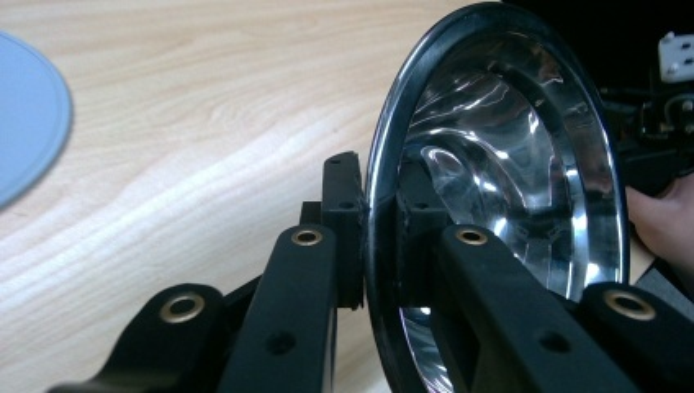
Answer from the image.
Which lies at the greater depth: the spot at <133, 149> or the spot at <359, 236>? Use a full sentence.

Comparing the spot at <359, 236> and the spot at <133, 149>, the more distant object is the spot at <133, 149>.

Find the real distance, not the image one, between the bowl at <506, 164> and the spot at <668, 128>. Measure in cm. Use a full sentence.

From the bowl at <506, 164> to the spot at <668, 128> it is 19.4 centimetres.

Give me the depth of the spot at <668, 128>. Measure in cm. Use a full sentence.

The range from the camera to the spot at <668, 128> is 26.7 centimetres.

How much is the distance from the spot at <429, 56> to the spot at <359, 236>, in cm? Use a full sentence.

The estimated distance from the spot at <359, 236> to the spot at <429, 56> is 5.6 centimetres.

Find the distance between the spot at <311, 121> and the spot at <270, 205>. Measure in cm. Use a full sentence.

Going straight from the spot at <311, 121> to the spot at <270, 205> covers 8.1 centimetres.

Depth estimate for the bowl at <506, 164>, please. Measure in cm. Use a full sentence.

Measured from the camera, the bowl at <506, 164> is 17.3 centimetres away.

